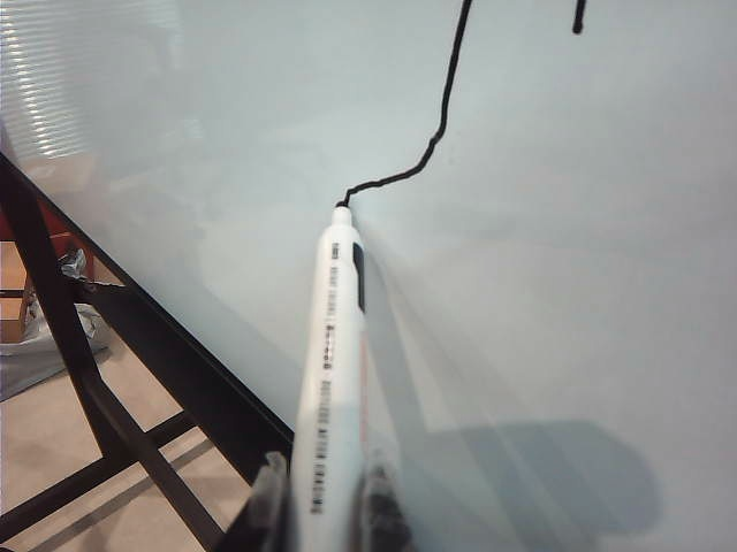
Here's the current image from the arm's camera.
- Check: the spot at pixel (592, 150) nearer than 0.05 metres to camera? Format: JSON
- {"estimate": false}
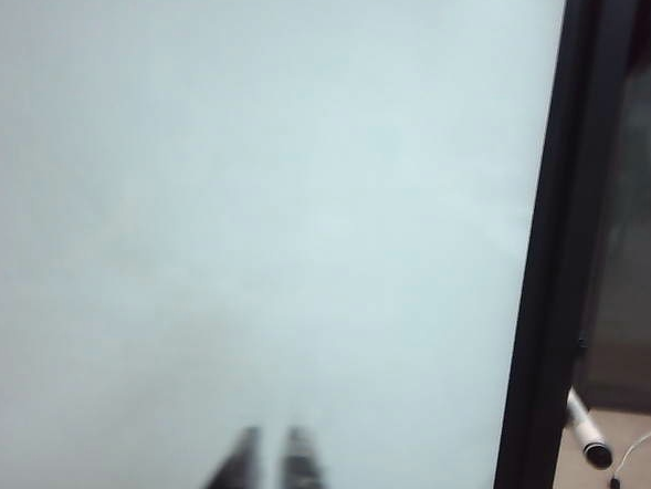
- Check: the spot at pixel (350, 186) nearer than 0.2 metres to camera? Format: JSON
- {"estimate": false}
